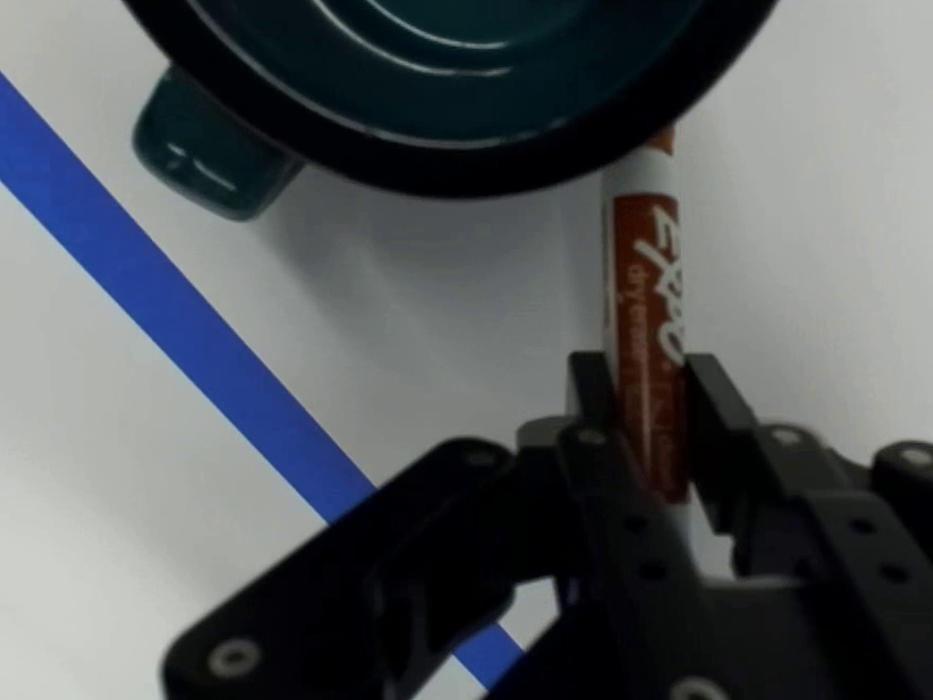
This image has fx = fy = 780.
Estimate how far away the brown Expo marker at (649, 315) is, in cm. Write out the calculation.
Physical span ≈ 1.6 cm
Opposite edges: (607, 316), (683, 315)
Span in pixels = √((683 − 607)² + (316 − 315)²) = 76 px
Distance = focal length × physical span ÷ span in pixels = 780 × 1.6 ÷ 76 = 16.4 cm
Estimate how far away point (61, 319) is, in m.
0.243
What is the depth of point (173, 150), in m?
0.146
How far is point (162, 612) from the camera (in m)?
0.296
